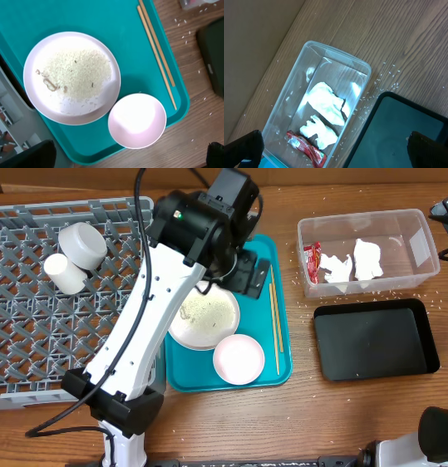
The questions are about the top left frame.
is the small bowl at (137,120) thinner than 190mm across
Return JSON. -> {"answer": true}
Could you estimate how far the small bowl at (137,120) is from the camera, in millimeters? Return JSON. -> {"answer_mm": 366}
